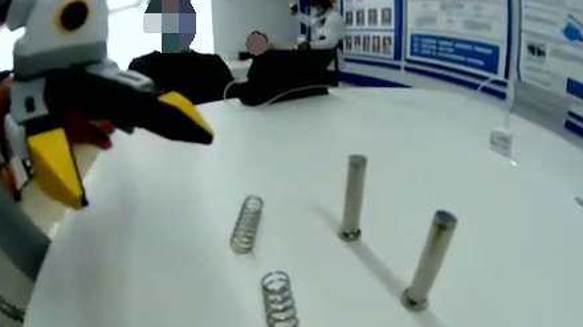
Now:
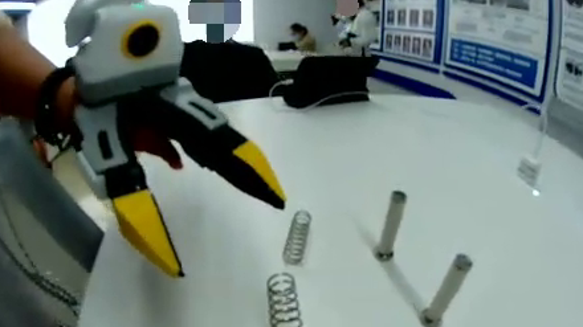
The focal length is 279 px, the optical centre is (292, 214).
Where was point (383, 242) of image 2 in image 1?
[347, 220]
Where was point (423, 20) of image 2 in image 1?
[381, 18]
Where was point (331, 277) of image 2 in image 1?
[290, 264]
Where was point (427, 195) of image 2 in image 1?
[394, 175]
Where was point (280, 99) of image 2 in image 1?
[236, 101]
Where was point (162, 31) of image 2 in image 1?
[91, 7]
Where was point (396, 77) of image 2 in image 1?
[359, 77]
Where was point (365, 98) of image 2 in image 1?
[324, 92]
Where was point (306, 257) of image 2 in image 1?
[258, 245]
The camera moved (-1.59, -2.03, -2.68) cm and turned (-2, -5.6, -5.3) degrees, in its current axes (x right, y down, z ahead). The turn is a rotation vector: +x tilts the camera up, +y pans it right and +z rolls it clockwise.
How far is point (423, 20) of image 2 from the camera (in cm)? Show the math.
Match in image 1: (381, 18)
Lens distortion: too large to triangulate
Depth by eye ≈ 227.1 cm
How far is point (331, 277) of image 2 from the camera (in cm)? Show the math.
Match in image 1: (290, 264)
Lens distortion: small
Corrected for the turn = (290, 264) rotated by (2, 5.6, 5.3) degrees = (313, 255)
Shift in y = 255 - 277 = -22 px
Pixels from centre = 255 - 214 = 41 px
Depth = (focal length · move down - pixels from centre · move ahead) / shift = (279 · (-2.03) - 41 · (-2.68)) / (-22) = (-566.37 - (-109.88)) / (-22) = -456.49 / (-22) = 20.7 cm
